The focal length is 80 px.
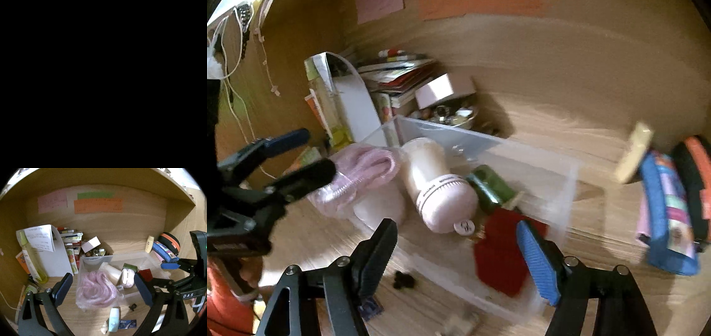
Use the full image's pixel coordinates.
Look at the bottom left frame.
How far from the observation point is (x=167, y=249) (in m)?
0.32

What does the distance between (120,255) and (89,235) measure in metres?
0.17

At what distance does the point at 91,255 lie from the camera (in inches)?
12.18

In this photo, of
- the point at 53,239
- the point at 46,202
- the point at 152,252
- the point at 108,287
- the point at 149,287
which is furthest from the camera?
the point at 152,252

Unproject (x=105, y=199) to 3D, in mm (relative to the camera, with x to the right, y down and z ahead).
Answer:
(7, -219, 283)

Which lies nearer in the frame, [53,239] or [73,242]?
[53,239]

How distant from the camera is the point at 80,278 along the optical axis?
0.19 metres

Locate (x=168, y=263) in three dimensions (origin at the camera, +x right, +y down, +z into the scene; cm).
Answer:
(18.1, 3.3, 16.7)

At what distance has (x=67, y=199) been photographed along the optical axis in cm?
25.0

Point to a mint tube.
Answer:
(113, 320)

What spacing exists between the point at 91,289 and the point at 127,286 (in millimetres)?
110

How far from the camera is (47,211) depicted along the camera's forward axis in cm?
25.3

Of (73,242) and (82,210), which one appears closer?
(73,242)

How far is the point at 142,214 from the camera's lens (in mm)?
341

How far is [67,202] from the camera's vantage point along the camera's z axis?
25.8cm

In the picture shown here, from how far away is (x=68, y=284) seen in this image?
9.0 cm

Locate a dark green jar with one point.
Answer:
(130, 268)

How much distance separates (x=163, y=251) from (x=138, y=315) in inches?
12.71

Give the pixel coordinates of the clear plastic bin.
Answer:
(129, 257)

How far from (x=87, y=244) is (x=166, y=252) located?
376 millimetres

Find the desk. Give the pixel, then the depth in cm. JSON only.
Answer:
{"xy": [72, 314], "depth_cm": 16.1}

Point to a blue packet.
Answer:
[127,324]
